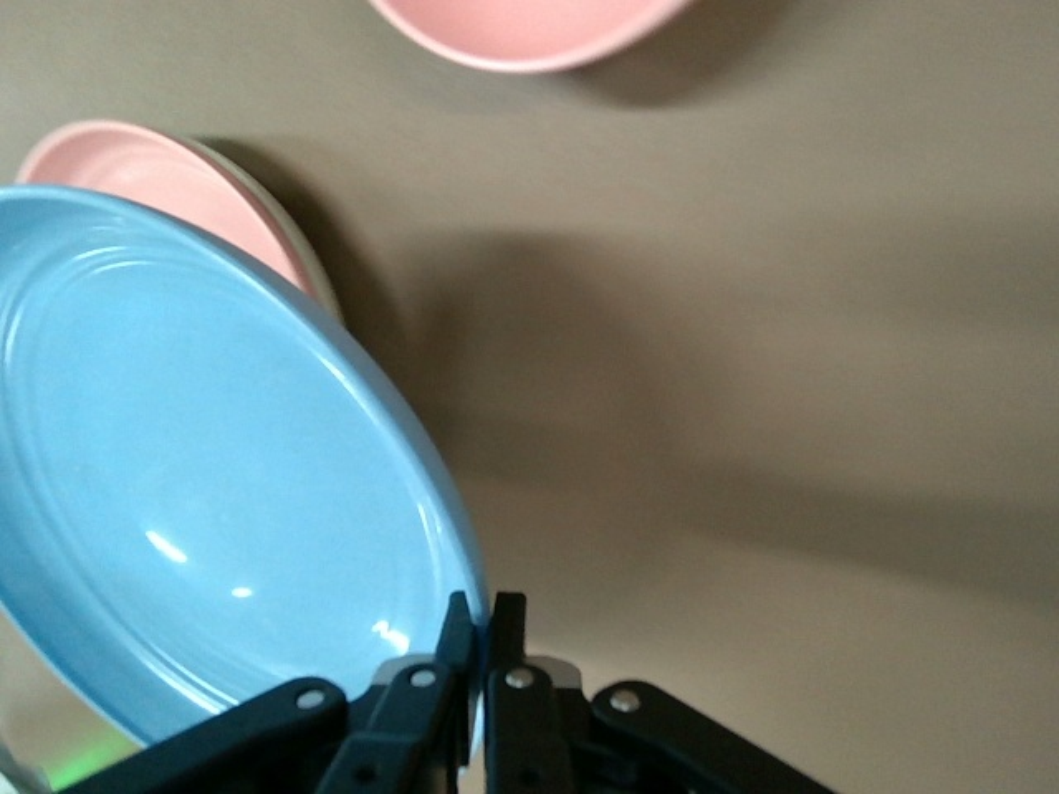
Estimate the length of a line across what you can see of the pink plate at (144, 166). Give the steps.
True size ≈ 12.4 cm
Edges: (47, 136), (310, 248)
Size in the image = √((310 - 47)² + (248 - 136)²) = 286 px
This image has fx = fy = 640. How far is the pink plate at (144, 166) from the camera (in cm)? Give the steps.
Distance from the camera = focal length × true size / size in the image = 640 × 12.4 / 286 = 27.7 cm
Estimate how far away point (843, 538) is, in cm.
23.7
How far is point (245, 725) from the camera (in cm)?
10.3
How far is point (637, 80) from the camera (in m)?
0.211
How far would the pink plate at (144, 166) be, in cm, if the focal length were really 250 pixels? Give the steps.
Distance from the camera = focal length × true size / size in the image = 250 × 12.4 / 286 = 10.8 cm
